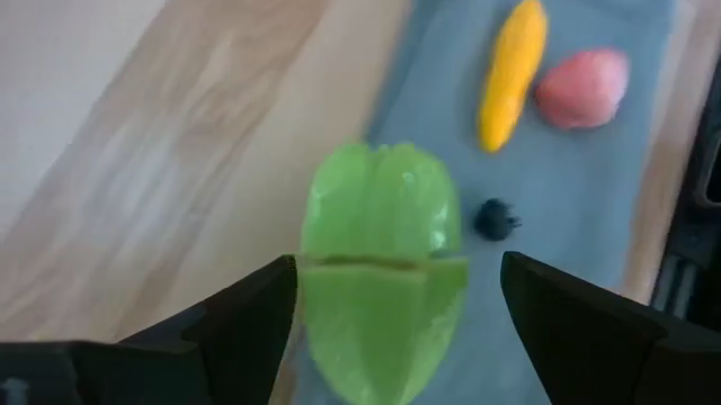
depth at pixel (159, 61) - 12 cm
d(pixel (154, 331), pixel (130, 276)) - 6 cm
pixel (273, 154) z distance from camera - 13 cm
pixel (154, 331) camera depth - 6 cm
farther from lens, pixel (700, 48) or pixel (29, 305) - Pixel (700, 48)
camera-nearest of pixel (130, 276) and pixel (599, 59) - Pixel (130, 276)
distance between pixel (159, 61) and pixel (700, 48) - 26 cm
